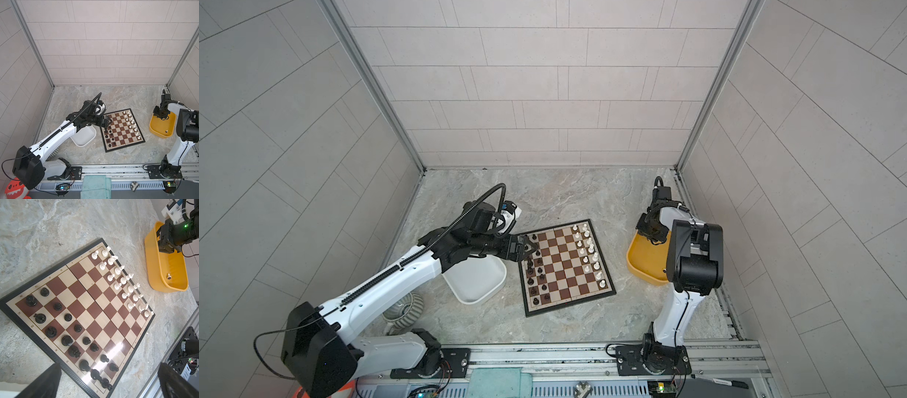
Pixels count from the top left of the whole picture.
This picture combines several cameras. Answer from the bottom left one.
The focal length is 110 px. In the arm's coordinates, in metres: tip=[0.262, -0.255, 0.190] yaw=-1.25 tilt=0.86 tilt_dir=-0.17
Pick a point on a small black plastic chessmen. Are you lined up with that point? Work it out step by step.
Small black plastic chessmen: at (66, 340)
Going straight down, the gripper lands at: (70, 350)
Gap right in the picture ≈ -0.011 m
Gap up in the picture ≈ 0.021 m
Picture right, in the arm's axes = (cos(yaw), sin(yaw)) = (cos(-1.25), sin(-1.25)) = (0.315, -0.949)
Picture up, in the arm's axes = (-sin(yaw), cos(yaw)) = (0.949, 0.315)
Move = gap right × picture right + gap up × picture up = -0.011 × (0.315, -0.949) + 0.021 × (0.949, 0.315) = (0.016, 0.017) m
Target = tip + move = (0.262, -0.255) + (0.016, 0.017) = (0.278, -0.238) m
Length of the move = √(0.016² + 0.017²) = 0.023 m
Lined up (within 0.02 m)? 0.023 ≥ 0.02, so no
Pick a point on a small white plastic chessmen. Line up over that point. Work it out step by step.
Small white plastic chessmen: at (118, 270)
Going straight down, the gripper lands at: (70, 350)
Gap right in the picture ≈ 0.113 m
Gap up in the picture ≈ 0.201 m
Picture right, in the arm's axes = (cos(yaw), sin(yaw)) = (cos(-1.25), sin(-1.25)) = (0.315, -0.949)
Picture up, in the arm's axes = (-sin(yaw), cos(yaw)) = (0.949, 0.315)
Move = gap right × picture right + gap up × picture up = 0.113 × (0.315, -0.949) + 0.201 × (0.949, 0.315) = (0.226, -0.044) m
Target = tip + move = (0.262, -0.255) + (0.226, -0.044) = (0.488, -0.299) m
Length of the move = √(0.226² + (-0.044)²) = 0.230 m
Lined up already (within 0.02 m)? 0.230 ≥ 0.02, so no
